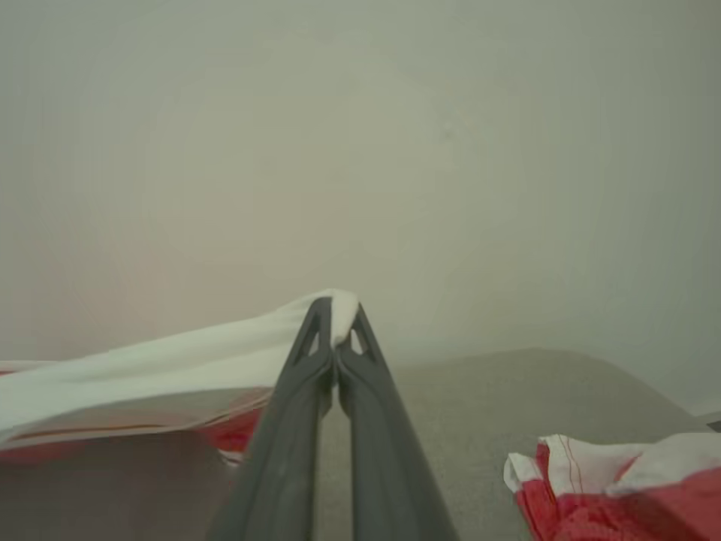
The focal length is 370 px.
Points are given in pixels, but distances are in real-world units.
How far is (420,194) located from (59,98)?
1.339 feet

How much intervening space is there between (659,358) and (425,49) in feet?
1.784

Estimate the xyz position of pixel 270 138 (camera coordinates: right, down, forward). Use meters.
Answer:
(-0.100, -0.147, 0.417)

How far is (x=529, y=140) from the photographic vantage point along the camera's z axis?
17.67 inches

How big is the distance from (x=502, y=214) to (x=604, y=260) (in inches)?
6.35

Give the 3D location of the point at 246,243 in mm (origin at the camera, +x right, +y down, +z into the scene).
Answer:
(-134, -33, 435)

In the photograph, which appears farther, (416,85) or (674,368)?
(674,368)

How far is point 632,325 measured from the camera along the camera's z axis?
20.49 inches

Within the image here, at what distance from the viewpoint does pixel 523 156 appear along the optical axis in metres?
0.452

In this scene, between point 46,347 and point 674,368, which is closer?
point 46,347

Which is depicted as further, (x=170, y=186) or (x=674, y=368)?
(x=674, y=368)

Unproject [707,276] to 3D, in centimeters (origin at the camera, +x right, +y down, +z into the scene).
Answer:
(49.3, 0.8, 51.7)

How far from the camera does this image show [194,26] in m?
0.389

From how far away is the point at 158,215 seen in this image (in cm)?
41.7

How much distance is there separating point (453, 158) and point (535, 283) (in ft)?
0.651

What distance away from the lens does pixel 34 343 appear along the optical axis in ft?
1.396

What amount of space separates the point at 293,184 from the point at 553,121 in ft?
1.029

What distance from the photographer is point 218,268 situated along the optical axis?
437 millimetres

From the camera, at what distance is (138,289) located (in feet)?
1.411

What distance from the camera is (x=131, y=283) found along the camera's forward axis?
42.8cm

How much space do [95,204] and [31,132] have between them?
97 mm
